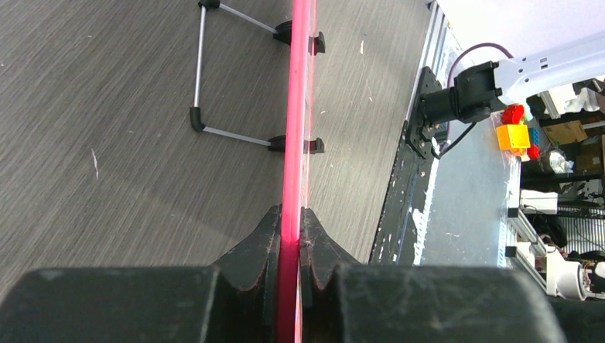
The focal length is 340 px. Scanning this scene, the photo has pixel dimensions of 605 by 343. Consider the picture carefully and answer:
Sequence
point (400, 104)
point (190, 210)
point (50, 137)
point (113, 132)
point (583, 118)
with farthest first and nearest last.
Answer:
1. point (583, 118)
2. point (400, 104)
3. point (190, 210)
4. point (113, 132)
5. point (50, 137)

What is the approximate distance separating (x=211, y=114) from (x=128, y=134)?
0.090 m

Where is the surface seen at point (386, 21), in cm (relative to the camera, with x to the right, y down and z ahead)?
(15.8, -28.3, 63.3)

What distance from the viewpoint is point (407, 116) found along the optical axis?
0.637m

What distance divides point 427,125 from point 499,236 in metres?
0.427

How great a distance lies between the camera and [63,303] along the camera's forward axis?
3.1 cm

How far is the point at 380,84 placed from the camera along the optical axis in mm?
590

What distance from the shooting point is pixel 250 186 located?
0.379m

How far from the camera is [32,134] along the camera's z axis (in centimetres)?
25.1

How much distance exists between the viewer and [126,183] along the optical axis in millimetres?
292

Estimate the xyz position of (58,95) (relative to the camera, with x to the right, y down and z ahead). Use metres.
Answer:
(-0.199, -0.062, 0.265)

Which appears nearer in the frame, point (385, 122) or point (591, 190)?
point (385, 122)

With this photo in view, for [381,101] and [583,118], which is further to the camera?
[583,118]

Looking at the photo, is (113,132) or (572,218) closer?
(113,132)

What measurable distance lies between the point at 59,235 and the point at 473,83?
614mm

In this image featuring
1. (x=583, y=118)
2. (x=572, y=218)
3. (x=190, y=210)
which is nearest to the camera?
(x=190, y=210)

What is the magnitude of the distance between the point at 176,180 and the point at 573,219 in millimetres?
3880

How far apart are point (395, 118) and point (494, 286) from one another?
0.603 meters

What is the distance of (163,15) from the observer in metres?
0.336

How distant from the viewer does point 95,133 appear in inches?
11.03

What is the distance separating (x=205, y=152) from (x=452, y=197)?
1.860ft

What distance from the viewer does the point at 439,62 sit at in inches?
30.09

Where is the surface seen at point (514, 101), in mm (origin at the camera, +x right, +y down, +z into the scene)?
(342, -112, 544)
